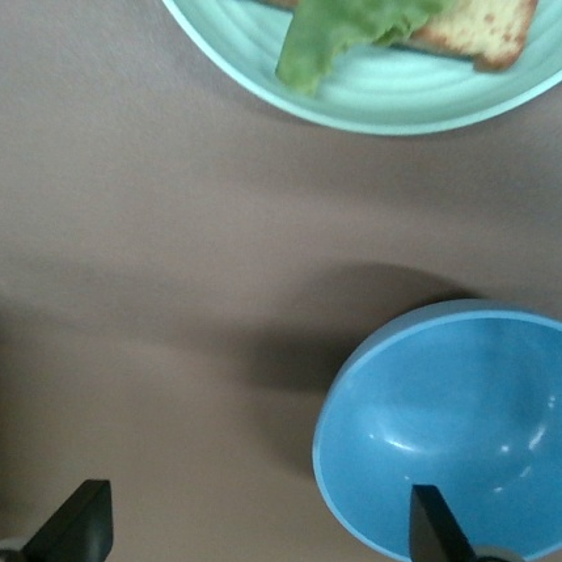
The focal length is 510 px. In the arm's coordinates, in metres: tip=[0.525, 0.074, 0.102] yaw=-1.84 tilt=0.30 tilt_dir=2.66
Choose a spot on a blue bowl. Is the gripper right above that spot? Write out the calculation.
Blue bowl: pixel (477, 398)
Where the gripper would land: (286, 363)
Offset right in the image ≈ 0.098 m
Offset up in the image ≈ -0.016 m
Image right, in the arm's axes = (cos(yaw), sin(yaw)) = (cos(-1.84), sin(-1.84)) = (-0.266, -0.964)
Image up, in the arm's axes = (-sin(yaw), cos(yaw)) = (0.964, -0.266)
Move = offset right * image right + offset up * image up = 0.098 * (-0.266, -0.964) + (-0.016) * (0.964, -0.266) = (-0.041, -0.090) m
Target = tip + move = (0.525, 0.074) + (-0.041, -0.090) = (0.484, -0.016) m
Distance to move = sqrt((-0.041)^2 + (-0.090)^2) = 0.099 m
Lined up (within 0.02 m)? 0.099 >= 0.02, so no
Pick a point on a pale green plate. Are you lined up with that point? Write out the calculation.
Pale green plate: pixel (381, 91)
Where the gripper would land: (286, 363)
Offset right in the image ≈ 0.043 m
Offset up in the image ≈ 0.128 m
Image right, in the arm's axes = (cos(yaw), sin(yaw)) = (cos(-1.84), sin(-1.84)) = (-0.266, -0.964)
Image up, in the arm's axes = (-sin(yaw), cos(yaw)) = (0.964, -0.266)
Move = offset right * image right + offset up * image up = 0.043 * (-0.266, -0.964) + 0.128 * (0.964, -0.266) = (0.112, -0.075) m
Target = tip + move = (0.525, 0.074) + (0.112, -0.075) = (0.637, -0.001) m
Distance to move = sqrt(0.112^2 + (-0.075)^2) = 0.135 m
Lined up (within 0.02 m)? 0.135 >= 0.02, so no
